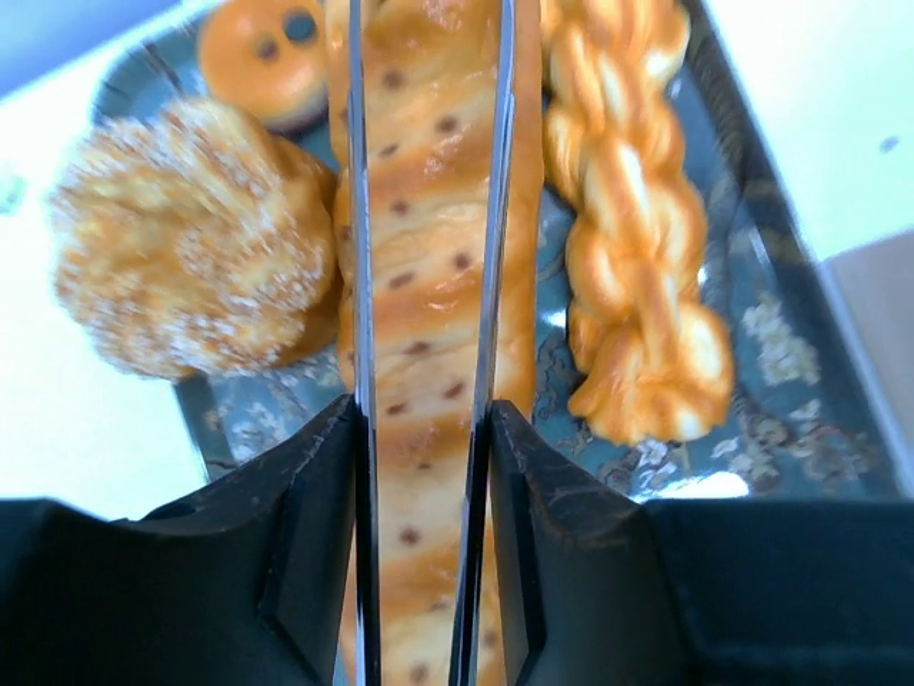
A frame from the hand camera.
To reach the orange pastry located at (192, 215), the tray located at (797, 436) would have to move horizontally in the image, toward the left.
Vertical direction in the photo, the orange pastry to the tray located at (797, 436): down.
